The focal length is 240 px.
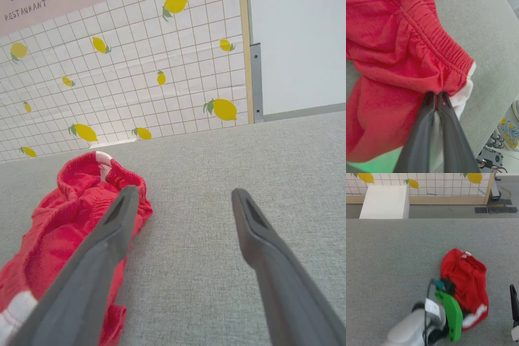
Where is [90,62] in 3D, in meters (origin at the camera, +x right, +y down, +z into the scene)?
(-0.293, -0.394, 0.846)

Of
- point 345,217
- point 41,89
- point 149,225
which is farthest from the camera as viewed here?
point 41,89

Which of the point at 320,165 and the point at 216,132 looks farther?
the point at 216,132

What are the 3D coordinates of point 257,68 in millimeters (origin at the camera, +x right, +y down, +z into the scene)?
(331, -408, 911)

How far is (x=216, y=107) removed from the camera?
0.867m

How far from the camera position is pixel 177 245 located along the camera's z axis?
0.688ft

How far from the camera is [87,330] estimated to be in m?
0.062

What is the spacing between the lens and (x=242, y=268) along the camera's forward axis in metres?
0.179

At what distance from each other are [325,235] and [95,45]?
88.0cm

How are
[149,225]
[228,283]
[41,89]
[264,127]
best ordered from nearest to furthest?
[228,283], [149,225], [264,127], [41,89]

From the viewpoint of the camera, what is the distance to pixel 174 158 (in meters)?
0.339

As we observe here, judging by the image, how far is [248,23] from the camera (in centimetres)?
70.4

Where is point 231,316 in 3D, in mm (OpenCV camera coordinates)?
(39, 95, 156)

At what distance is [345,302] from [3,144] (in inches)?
54.01

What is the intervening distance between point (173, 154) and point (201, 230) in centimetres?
15.7

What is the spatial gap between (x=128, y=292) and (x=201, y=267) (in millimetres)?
60

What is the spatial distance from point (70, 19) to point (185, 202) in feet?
2.706

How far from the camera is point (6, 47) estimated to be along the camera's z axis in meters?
0.855

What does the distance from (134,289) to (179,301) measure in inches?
1.55

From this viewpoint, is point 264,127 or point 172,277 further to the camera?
point 264,127

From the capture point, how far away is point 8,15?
0.789 m

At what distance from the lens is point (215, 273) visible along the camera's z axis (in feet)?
0.593

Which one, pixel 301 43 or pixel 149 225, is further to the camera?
pixel 301 43
